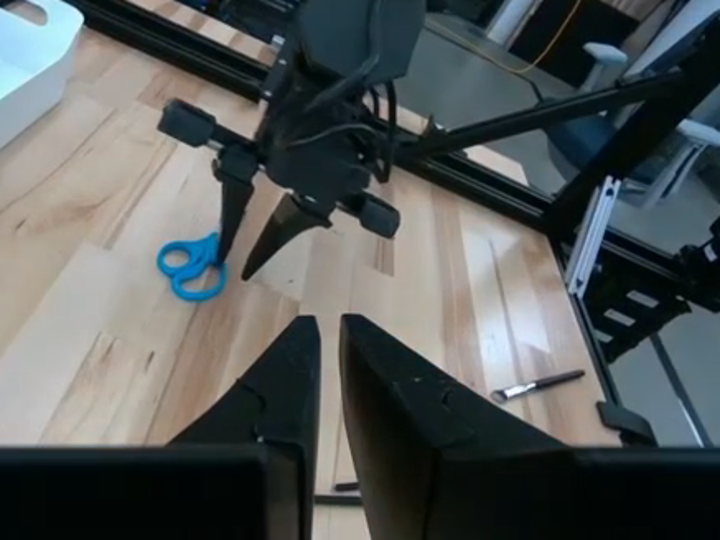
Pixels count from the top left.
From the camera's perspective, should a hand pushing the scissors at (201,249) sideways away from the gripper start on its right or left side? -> right
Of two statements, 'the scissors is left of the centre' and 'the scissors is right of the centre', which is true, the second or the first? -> the first
